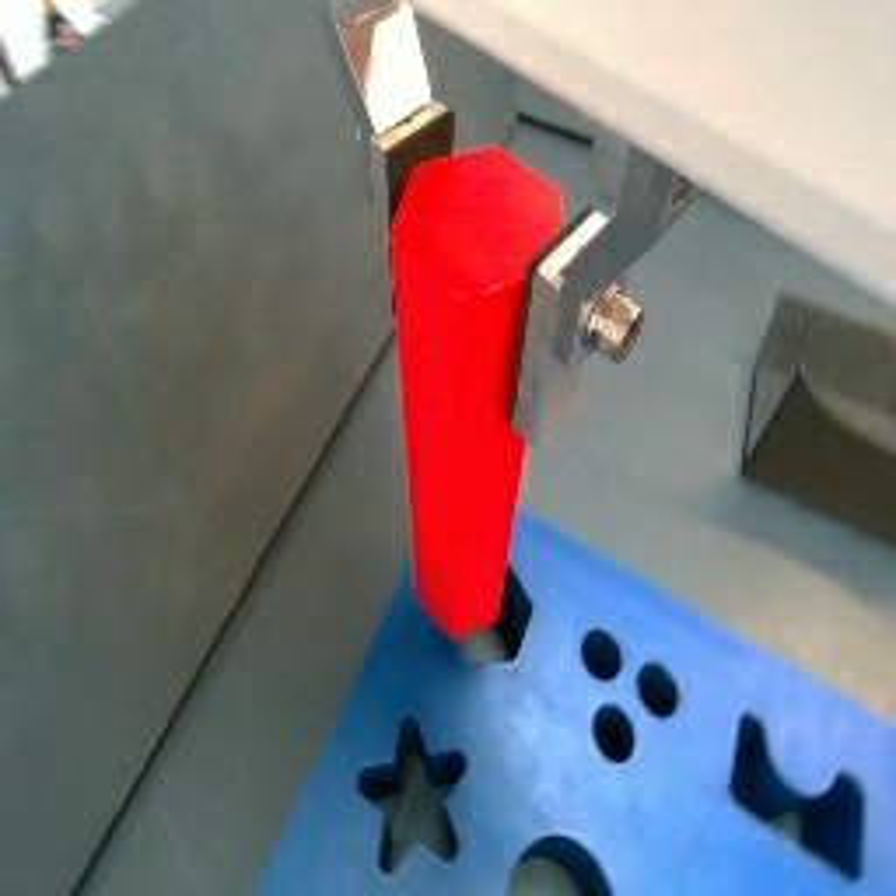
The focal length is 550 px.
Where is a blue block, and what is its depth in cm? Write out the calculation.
Pixel: (631, 743)
Opposite edges: (348, 705), (855, 705)
Apparent size = 855 - 348 = 507 px
Physical size: about 22.4 cm
Depth = focal length * physical size / apparent size = 550 * 22.4 / 507 = 24.3 cm
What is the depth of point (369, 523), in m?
0.34
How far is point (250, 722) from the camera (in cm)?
28.7
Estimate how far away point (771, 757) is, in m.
0.23
